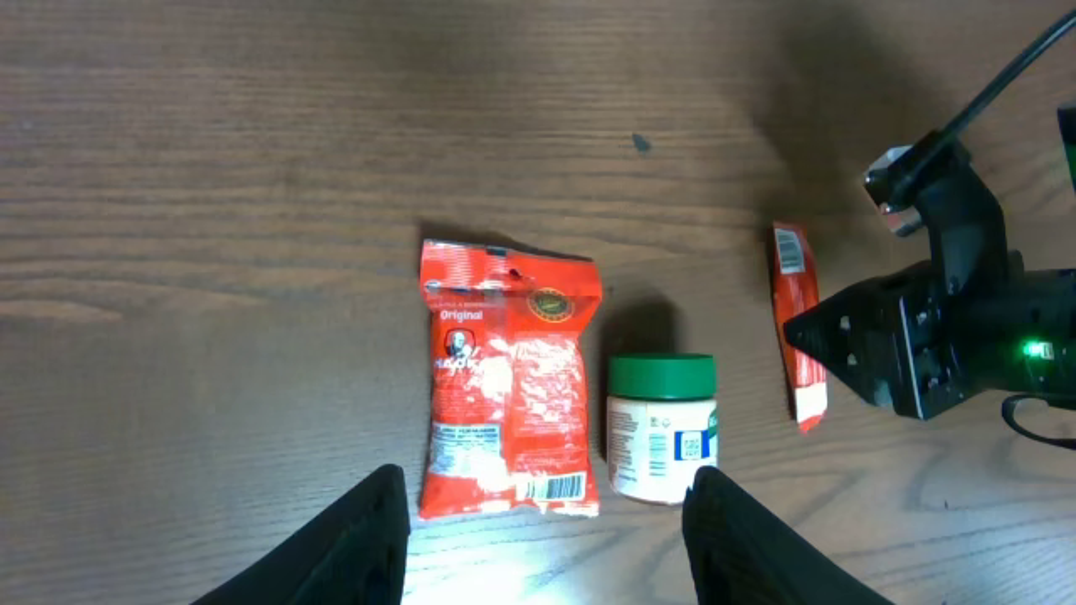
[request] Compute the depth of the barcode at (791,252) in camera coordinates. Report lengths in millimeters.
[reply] 398
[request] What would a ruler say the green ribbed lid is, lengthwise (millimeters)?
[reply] 64
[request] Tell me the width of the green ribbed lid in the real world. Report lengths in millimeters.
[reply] 25
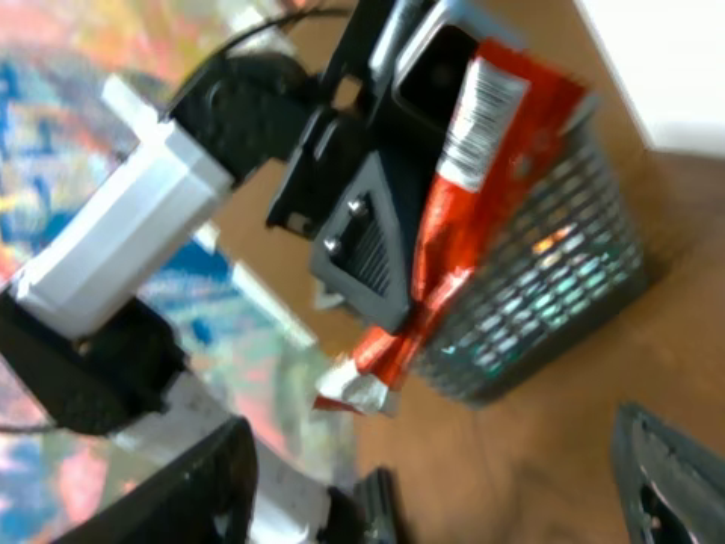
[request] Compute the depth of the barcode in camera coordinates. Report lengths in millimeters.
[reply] 127
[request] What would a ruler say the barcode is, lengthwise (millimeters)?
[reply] 32
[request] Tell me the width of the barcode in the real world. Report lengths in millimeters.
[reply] 14
